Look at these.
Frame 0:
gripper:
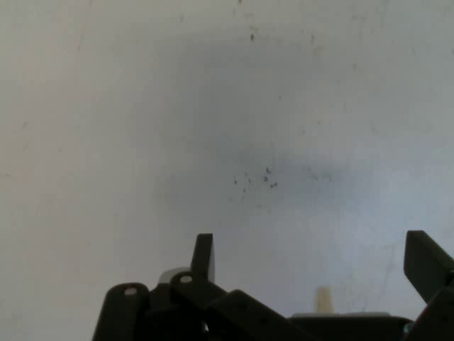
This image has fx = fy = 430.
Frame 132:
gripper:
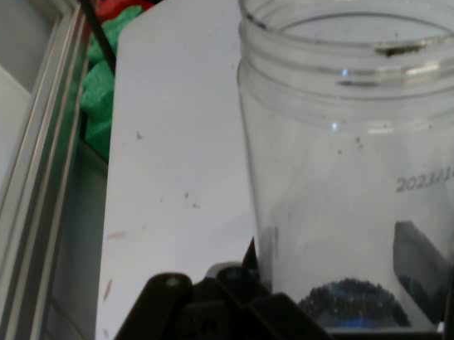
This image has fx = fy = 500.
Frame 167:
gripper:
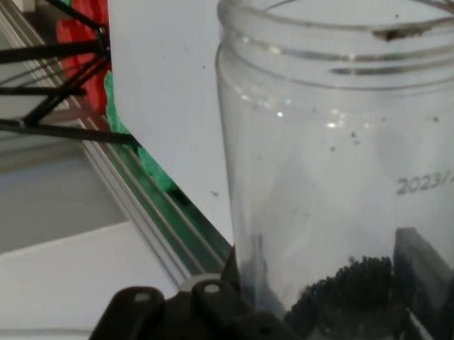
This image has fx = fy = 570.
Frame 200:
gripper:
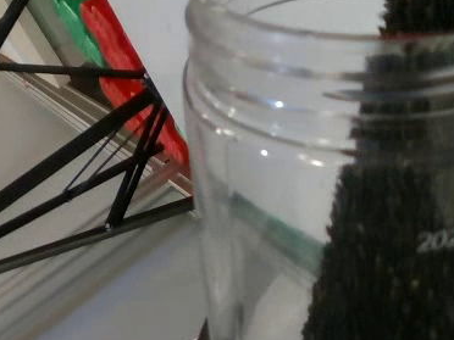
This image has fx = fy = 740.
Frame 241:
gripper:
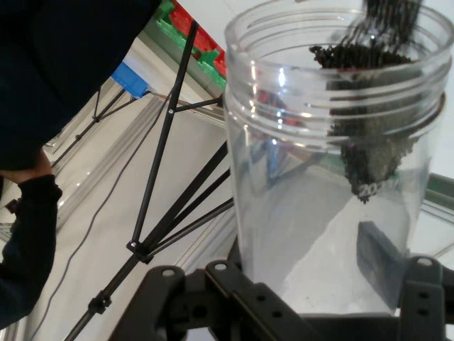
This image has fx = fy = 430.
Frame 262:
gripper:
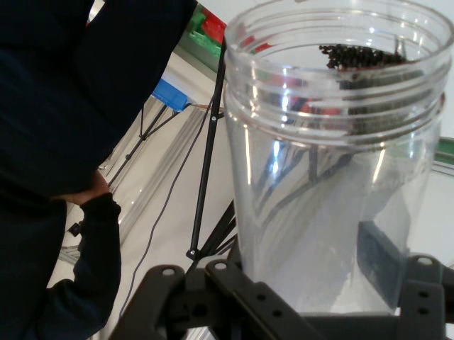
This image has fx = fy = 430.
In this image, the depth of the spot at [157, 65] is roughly 92 centimetres.
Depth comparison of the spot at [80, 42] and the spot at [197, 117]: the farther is the spot at [197, 117].
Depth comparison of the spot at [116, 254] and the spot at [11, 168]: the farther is the spot at [116, 254].
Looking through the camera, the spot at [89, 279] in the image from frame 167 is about 81 centimetres away.
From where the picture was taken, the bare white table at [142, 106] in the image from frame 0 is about 36 centimetres away.
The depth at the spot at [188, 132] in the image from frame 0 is 35 centimetres.
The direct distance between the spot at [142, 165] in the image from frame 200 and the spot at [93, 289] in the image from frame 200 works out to 31 centimetres.
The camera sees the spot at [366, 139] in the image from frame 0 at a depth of 32 centimetres.
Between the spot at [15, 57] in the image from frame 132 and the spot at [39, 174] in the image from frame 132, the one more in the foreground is the spot at [39, 174] in the image from frame 132.
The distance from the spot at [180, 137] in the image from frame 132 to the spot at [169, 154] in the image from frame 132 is 2 centimetres.
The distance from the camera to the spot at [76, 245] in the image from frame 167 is 87 centimetres.
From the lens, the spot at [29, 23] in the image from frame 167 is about 153 centimetres away.
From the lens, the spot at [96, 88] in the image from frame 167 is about 105 centimetres away.
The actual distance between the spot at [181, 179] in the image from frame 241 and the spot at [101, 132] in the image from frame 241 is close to 142 centimetres.
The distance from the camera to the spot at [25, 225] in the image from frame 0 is 35 centimetres.
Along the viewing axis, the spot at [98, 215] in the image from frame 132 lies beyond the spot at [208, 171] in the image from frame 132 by 43 centimetres.
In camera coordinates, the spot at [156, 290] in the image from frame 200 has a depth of 104 centimetres.
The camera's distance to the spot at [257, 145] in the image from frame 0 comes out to 34 centimetres.
